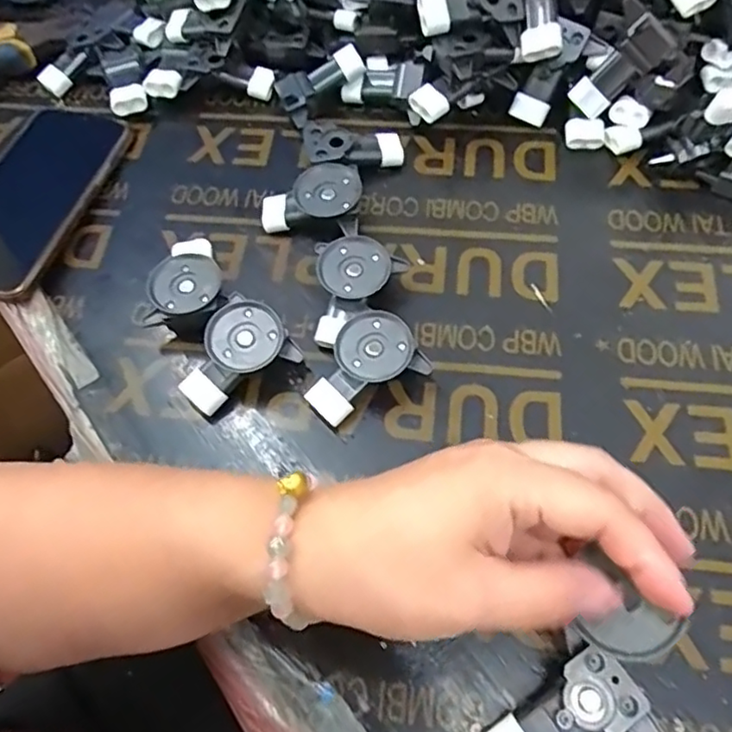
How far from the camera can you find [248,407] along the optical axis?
36.0 cm

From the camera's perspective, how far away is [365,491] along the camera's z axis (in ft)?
0.764

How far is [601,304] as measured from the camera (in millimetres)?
376

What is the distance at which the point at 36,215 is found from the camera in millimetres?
478

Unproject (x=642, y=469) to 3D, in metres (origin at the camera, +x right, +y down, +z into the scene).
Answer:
(0.148, 0.055, 0.330)

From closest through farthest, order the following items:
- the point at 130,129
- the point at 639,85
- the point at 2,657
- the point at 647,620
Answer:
the point at 647,620 < the point at 2,657 < the point at 639,85 < the point at 130,129

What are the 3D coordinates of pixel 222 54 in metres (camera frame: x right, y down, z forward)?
(-0.104, -0.225, 0.446)

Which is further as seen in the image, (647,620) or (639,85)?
(639,85)

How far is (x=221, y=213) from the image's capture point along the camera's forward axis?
0.424 meters

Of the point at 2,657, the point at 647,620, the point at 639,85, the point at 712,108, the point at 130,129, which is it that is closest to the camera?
the point at 647,620

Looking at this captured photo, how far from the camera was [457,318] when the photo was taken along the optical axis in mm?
379

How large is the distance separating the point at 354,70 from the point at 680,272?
10.44 inches

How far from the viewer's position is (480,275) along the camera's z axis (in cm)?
39.1

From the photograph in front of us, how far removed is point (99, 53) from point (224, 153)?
0.133 m

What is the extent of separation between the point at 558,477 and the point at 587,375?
0.513 feet

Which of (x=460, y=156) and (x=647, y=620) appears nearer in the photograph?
(x=647, y=620)

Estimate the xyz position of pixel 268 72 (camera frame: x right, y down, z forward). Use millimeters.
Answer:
(-73, -220, 462)

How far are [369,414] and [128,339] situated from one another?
6.03 inches

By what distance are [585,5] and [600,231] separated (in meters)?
0.155

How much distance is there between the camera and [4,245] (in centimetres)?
48.0

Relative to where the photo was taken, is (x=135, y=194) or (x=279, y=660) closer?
(x=279, y=660)

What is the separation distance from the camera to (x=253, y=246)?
1.346 feet

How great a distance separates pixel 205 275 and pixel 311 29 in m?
0.229
